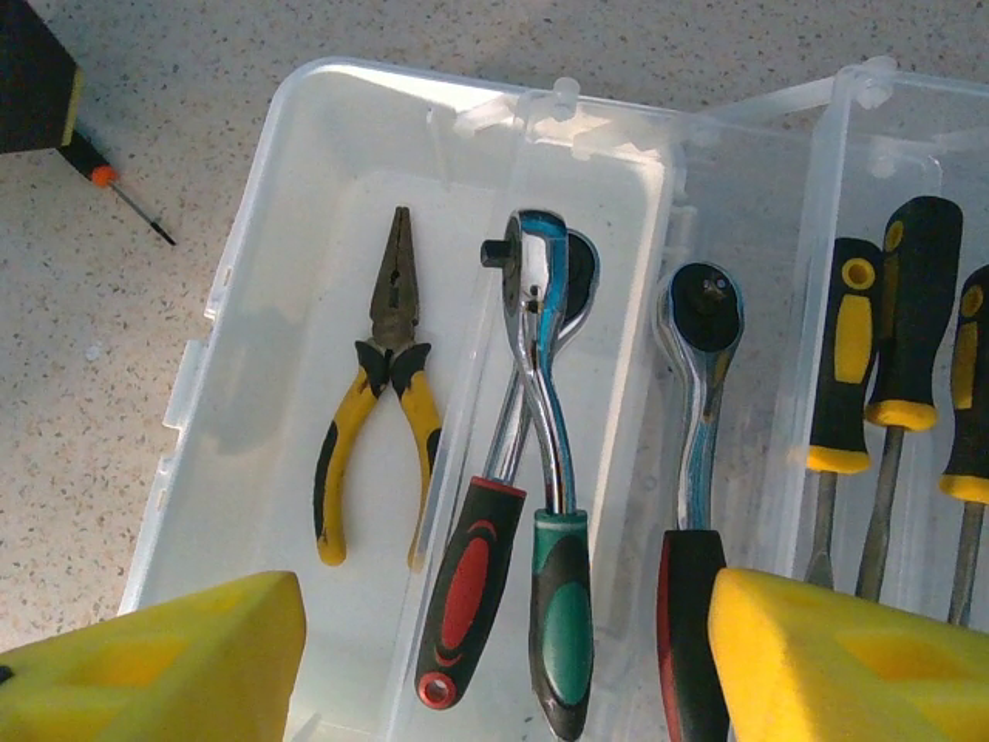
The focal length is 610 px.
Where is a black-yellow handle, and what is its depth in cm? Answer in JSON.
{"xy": [368, 385], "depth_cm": 26.4}
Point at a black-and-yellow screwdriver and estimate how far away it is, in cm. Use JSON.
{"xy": [921, 243], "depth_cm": 15.2}
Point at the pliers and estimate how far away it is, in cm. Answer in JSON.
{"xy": [390, 356], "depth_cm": 26.7}
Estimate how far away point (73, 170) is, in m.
0.30
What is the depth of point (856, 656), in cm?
7.0
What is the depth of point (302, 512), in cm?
26.5
